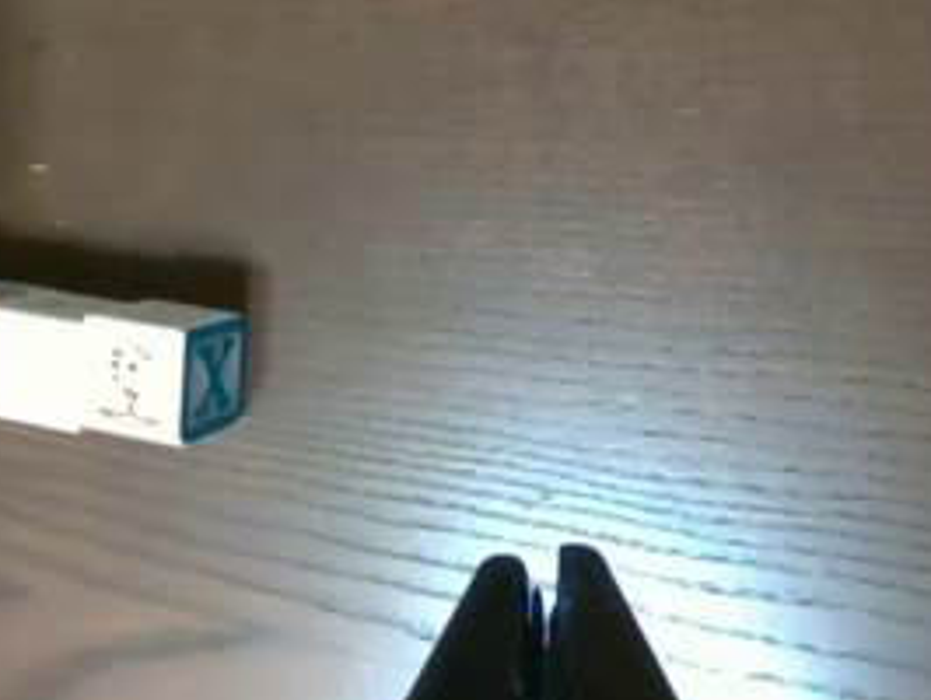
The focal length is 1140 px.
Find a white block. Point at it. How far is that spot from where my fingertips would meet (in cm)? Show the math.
Where the fingertips would meet: at (518, 647), depth ≈ 9.5 cm
White block: at (162, 344), depth ≈ 28.4 cm
Forward = object depth - fingertip depth = 28.4 - 9.5 = 18.9 cm
Right of the fingertips ≈ -8.9 cm
Down from the fingertips ≈ -0.6 cm
Distance = √(forward² + right² + down²) = √(18.9² + (-8.9)² + (-0.6)²) = 20.9 cm
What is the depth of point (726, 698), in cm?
27.6
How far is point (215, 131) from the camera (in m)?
0.31
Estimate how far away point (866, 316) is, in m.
0.26
